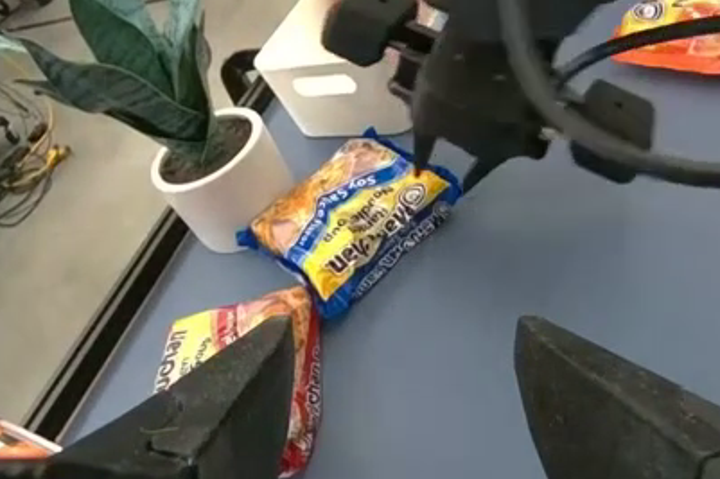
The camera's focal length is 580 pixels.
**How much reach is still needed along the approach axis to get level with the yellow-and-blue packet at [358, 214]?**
About 291mm along the axis.

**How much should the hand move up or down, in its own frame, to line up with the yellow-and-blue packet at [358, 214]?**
You'd move 67mm down.

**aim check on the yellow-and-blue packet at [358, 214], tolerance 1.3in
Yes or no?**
No.

